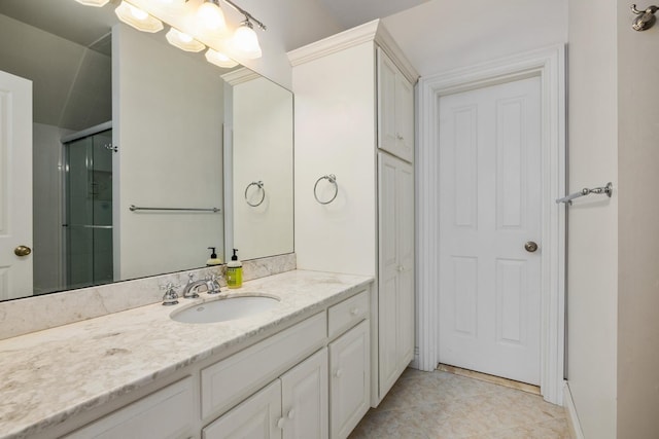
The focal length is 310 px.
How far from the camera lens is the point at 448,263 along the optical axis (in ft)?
7.79

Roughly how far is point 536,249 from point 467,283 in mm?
509

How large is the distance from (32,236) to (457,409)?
2.20 metres

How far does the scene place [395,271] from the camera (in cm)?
193

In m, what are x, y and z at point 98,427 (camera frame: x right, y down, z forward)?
(-0.44, 0.40, 0.59)

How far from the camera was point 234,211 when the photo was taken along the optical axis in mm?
1596

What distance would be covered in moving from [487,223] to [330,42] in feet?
5.27

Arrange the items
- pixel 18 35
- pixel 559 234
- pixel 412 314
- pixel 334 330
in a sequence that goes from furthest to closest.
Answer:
1. pixel 412 314
2. pixel 559 234
3. pixel 334 330
4. pixel 18 35

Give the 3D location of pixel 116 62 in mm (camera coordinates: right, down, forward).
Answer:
(-786, -582, 1146)

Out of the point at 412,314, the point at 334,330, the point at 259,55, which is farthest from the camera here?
the point at 412,314

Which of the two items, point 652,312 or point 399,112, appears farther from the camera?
point 399,112

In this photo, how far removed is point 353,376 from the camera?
1.48m

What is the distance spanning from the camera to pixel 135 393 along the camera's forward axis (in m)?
0.65

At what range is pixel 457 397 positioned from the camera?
1993 mm

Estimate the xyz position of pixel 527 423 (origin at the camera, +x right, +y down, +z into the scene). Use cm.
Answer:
(112, 115, 175)

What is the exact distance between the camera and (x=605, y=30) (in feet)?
3.63

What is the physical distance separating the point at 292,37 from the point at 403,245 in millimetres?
1530

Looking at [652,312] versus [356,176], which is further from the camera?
[356,176]

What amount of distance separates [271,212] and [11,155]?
1091mm

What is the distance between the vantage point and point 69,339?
2.74ft

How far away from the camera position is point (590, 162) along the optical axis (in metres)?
1.32

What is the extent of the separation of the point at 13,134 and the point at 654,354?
6.45ft

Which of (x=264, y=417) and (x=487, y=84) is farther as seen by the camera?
(x=487, y=84)
